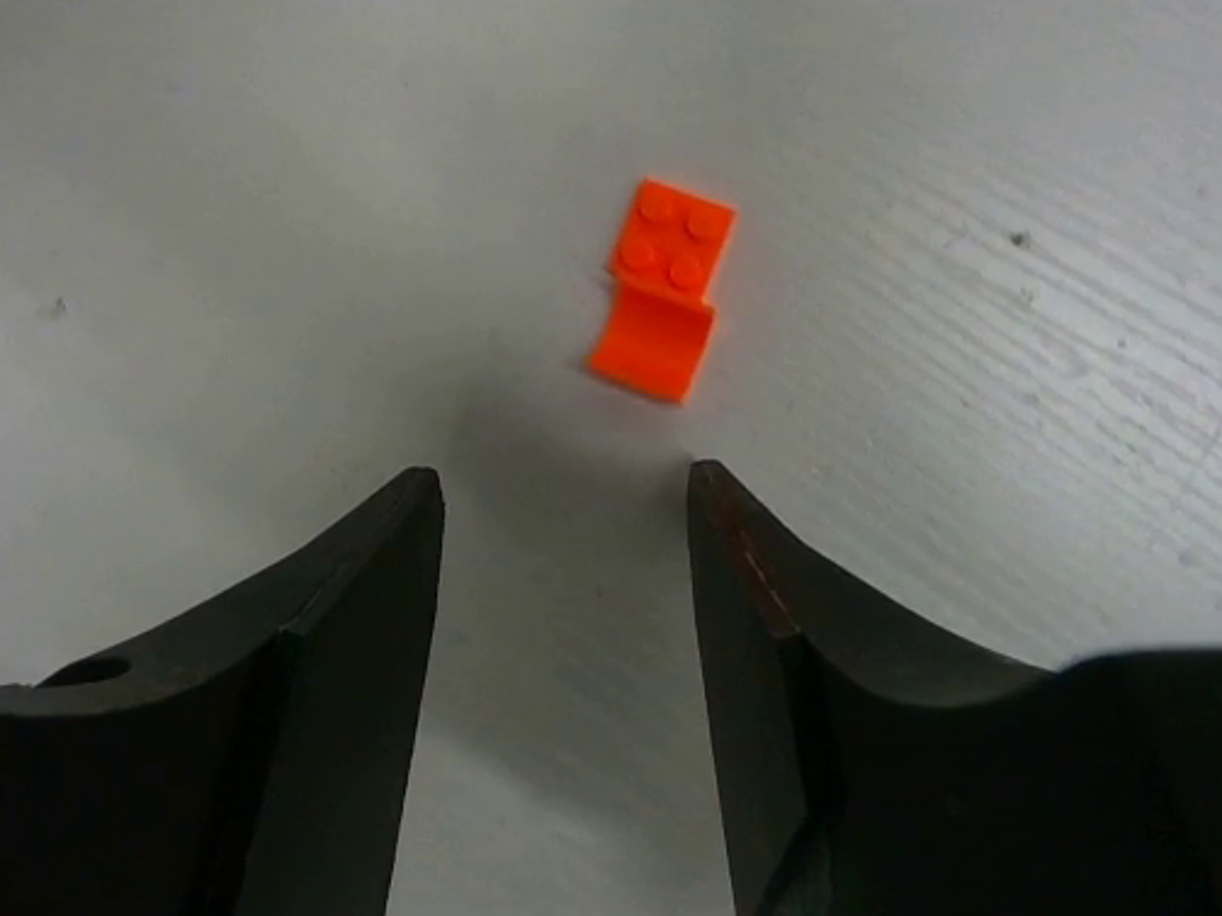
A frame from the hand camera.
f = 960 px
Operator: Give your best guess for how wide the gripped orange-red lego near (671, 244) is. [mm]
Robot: 14
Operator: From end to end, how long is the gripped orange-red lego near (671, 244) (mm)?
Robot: 32
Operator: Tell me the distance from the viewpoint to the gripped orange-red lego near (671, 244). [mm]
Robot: 152
